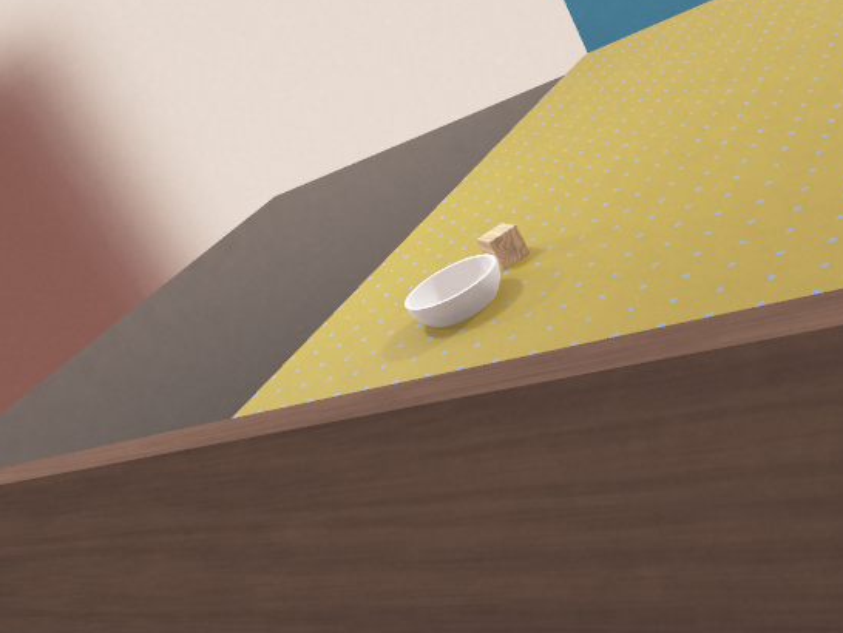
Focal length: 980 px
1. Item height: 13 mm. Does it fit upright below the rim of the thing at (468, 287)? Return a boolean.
True
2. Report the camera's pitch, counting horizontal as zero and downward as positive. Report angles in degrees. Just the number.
18
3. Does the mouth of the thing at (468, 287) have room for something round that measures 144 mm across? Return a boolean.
False
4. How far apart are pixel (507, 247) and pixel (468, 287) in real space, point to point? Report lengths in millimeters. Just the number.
99
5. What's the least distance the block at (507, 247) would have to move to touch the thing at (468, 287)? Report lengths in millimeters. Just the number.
16
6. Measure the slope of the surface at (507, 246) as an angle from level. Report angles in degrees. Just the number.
90
